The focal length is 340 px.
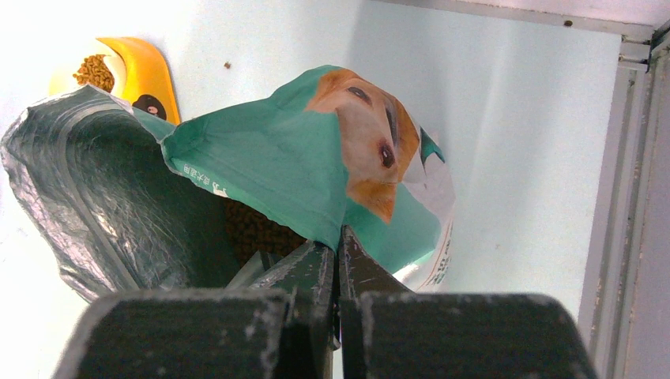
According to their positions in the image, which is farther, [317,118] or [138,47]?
[138,47]

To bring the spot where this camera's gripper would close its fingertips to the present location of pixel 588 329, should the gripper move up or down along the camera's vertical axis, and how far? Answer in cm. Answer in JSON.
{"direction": "down", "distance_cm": 15.1}

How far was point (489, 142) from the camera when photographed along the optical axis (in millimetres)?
461

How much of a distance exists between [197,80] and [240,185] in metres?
0.489

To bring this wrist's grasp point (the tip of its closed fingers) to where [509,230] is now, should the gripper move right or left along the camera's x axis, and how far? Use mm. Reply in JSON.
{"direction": "right", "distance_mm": 221}

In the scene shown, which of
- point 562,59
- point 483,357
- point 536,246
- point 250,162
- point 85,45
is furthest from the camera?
point 85,45

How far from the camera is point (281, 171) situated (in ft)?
0.440

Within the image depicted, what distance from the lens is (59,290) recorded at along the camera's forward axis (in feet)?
1.656

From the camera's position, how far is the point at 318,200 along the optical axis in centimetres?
12.6

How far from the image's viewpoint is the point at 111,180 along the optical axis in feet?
0.487

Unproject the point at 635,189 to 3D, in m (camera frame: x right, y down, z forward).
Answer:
(0.387, -0.001, 0.437)

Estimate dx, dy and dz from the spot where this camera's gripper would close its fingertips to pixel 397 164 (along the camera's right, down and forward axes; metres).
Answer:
(0.029, -0.030, 0.013)

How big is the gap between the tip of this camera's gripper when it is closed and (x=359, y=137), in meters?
0.043

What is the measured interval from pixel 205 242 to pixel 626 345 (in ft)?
1.646

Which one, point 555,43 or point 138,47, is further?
point 138,47

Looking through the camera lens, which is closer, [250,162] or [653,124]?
[250,162]

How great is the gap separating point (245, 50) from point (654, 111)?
0.593 m

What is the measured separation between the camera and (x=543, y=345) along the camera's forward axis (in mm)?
31

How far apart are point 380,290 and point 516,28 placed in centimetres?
54.4

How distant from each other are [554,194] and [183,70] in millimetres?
579

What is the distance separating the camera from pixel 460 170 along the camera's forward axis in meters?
0.459

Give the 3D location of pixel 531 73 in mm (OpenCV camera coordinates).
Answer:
(271, -164, 472)

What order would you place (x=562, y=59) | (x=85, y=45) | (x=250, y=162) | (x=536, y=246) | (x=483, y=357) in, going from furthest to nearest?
(x=85, y=45), (x=562, y=59), (x=536, y=246), (x=250, y=162), (x=483, y=357)

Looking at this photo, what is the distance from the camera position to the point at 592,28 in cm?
47.7

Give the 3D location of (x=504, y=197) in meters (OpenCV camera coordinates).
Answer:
(0.218, 0.009, 0.445)

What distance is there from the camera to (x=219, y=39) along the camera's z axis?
0.553 meters
